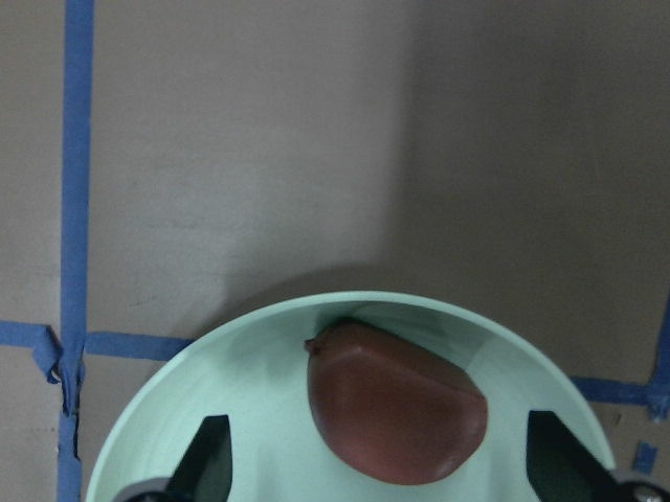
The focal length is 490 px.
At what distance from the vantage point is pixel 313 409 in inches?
6.20

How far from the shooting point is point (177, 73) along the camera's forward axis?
174mm

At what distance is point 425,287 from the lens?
189 millimetres

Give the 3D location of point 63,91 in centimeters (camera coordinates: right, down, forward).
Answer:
(-9.8, -5.8, 17.4)

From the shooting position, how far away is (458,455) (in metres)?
0.16

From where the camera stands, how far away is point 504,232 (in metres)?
0.19

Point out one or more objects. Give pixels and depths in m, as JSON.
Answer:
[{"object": "bun", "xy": [397, 417], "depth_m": 0.153}]

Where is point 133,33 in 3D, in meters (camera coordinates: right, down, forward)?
(-0.072, -0.078, 0.171)

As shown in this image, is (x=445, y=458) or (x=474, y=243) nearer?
(x=445, y=458)

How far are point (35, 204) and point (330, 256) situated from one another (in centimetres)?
11.1

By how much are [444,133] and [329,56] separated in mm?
50

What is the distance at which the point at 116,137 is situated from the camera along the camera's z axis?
17.7 centimetres

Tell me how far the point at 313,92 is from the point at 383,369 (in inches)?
3.96

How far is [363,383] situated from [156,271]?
91mm

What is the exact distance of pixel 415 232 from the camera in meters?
0.19

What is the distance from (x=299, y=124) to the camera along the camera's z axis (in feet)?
0.58

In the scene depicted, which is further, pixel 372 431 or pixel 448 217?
pixel 448 217

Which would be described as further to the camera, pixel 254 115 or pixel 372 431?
pixel 254 115
